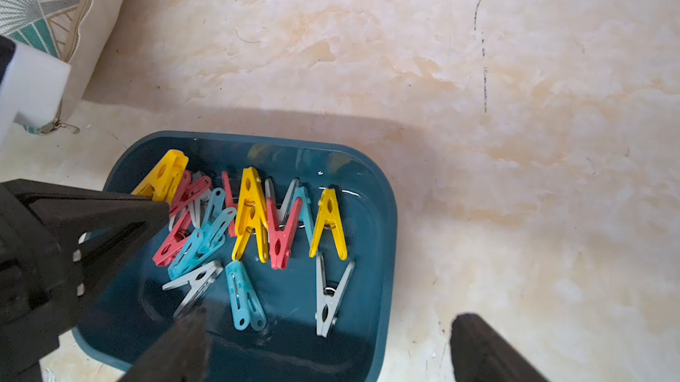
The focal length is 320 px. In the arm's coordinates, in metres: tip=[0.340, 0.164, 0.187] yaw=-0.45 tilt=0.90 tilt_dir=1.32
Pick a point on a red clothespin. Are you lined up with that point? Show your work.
Red clothespin: at (175, 240)
Spot straight below the gripper: (376, 324)
Gap right in the picture ~ -0.181 m
Gap up in the picture ~ 0.062 m
Picture right, in the arm's axes = (cos(yaw), sin(yaw)) = (cos(-0.45), sin(-0.45)) = (0.900, -0.435)
Picture up, in the arm's axes = (-sin(yaw), cos(yaw)) = (0.435, 0.900)
Move = gap right * picture right + gap up * picture up = -0.181 * (0.900, -0.435) + 0.062 * (0.435, 0.900) = (-0.136, 0.135) m
Target = tip + move = (0.340, 0.164) + (-0.136, 0.135) = (0.204, 0.299) m
Distance to move = sqrt((-0.136)**2 + 0.135**2) = 0.192 m
Lined up (within 0.02 m)? 0.192 >= 0.02, so no
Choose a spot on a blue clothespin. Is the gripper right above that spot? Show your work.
Blue clothespin: at (245, 304)
Spot straight below the gripper: (376, 324)
Gap right in the picture ~ -0.102 m
Gap up in the picture ~ 0.012 m
Picture right, in the arm's axes = (cos(yaw), sin(yaw)) = (cos(-0.45), sin(-0.45)) = (0.900, -0.435)
Picture up, in the arm's axes = (-sin(yaw), cos(yaw)) = (0.435, 0.900)
Move = gap right * picture right + gap up * picture up = -0.102 * (0.900, -0.435) + 0.012 * (0.435, 0.900) = (-0.087, 0.055) m
Target = tip + move = (0.340, 0.164) + (-0.087, 0.055) = (0.253, 0.219) m
Distance to move = sqrt((-0.087)**2 + 0.055**2) = 0.103 m
Lined up (within 0.02 m)? 0.103 >= 0.02, so no
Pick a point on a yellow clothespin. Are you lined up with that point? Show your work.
Yellow clothespin: at (328, 210)
Spot straight below the gripper: (376, 324)
Gap right in the picture ~ -0.035 m
Gap up in the picture ~ 0.081 m
Picture right, in the arm's axes = (cos(yaw), sin(yaw)) = (cos(-0.45), sin(-0.45)) = (0.900, -0.435)
Picture up, in the arm's axes = (-sin(yaw), cos(yaw)) = (0.435, 0.900)
Move = gap right * picture right + gap up * picture up = -0.035 * (0.900, -0.435) + 0.081 * (0.435, 0.900) = (0.004, 0.088) m
Target = tip + move = (0.340, 0.164) + (0.004, 0.088) = (0.344, 0.252) m
Distance to move = sqrt(0.004**2 + 0.088**2) = 0.088 m
Lined up (within 0.02 m)? 0.088 >= 0.02, so no
